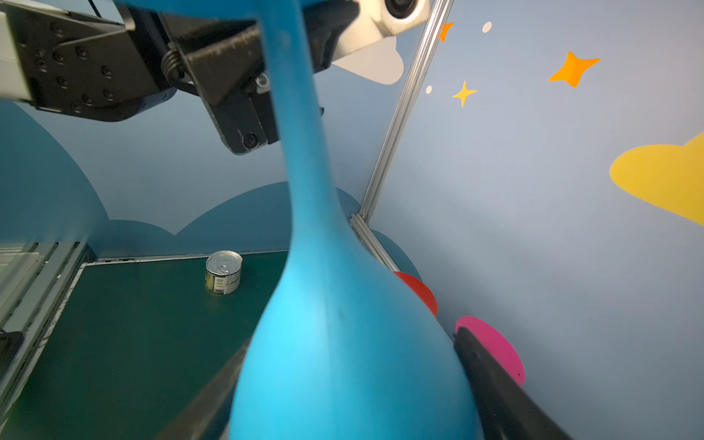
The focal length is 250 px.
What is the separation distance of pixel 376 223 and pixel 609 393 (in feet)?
2.015

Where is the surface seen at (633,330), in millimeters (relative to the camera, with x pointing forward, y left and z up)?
(347, -392, -171)

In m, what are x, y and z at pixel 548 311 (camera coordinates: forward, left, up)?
(0.432, -0.340, -0.180)

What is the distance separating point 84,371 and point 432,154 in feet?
2.569

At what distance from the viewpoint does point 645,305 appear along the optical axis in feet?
1.112

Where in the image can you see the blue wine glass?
[334, 343]

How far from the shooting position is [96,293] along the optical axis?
49.0 centimetres

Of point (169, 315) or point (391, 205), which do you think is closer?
point (169, 315)

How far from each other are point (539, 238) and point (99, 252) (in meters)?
0.964

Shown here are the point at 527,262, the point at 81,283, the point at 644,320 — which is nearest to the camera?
the point at 644,320

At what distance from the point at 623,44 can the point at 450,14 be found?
38.6 cm

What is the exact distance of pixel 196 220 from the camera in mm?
657

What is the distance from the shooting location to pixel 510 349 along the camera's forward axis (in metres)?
0.283

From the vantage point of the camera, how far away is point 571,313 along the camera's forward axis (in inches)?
15.96

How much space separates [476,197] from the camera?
553 millimetres

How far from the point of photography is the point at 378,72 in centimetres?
67.3

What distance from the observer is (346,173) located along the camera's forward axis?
0.785 meters

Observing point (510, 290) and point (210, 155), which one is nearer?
point (510, 290)
